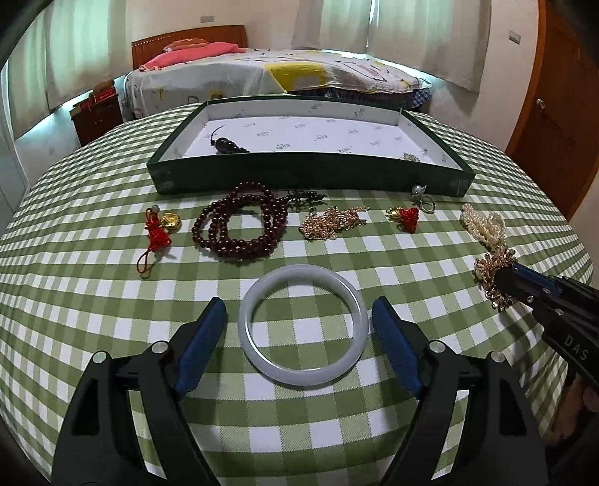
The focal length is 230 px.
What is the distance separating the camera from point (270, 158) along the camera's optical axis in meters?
0.172

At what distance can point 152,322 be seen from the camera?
111 millimetres

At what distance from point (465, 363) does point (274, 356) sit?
0.089 m

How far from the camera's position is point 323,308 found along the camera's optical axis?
0.127 m

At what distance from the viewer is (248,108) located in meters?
0.313

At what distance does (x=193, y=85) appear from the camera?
0.638 m

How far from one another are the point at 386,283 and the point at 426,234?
6.8cm

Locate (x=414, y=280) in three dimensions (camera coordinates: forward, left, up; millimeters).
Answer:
(142, -78, -26)

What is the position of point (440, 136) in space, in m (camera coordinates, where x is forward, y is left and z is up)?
(0.365, -0.282, 0.211)

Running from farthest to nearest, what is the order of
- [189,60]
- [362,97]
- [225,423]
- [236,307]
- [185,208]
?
[189,60], [362,97], [185,208], [236,307], [225,423]

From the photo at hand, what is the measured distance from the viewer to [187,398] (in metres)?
0.086

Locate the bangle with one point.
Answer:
(304, 323)

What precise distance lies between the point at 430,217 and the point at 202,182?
20.6 centimetres

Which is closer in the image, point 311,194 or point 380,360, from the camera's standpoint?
point 380,360

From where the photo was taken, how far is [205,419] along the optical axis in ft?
0.262

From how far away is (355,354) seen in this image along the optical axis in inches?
4.07

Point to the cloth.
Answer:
[299,429]

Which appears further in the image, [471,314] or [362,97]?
[362,97]

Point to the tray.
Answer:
(310, 175)

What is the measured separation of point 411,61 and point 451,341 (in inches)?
70.71
